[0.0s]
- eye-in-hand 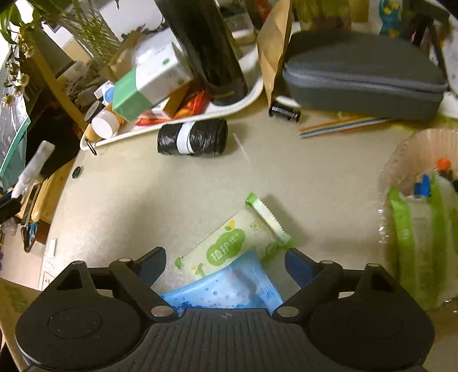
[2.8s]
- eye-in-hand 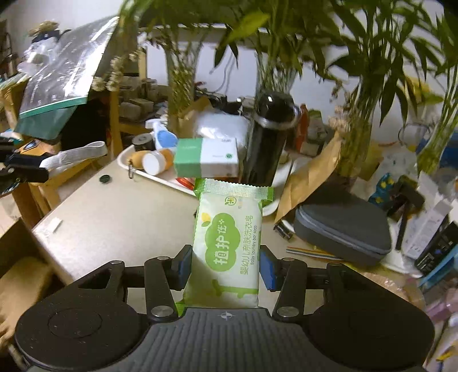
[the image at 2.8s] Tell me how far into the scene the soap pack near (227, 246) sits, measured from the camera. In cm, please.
13.7 cm
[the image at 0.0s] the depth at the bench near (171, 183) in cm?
28.0 cm
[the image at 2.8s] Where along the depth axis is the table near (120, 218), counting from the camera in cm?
40.4 cm
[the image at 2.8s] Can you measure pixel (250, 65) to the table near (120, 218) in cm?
89.4 cm
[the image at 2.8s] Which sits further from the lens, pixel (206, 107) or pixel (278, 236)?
pixel (206, 107)
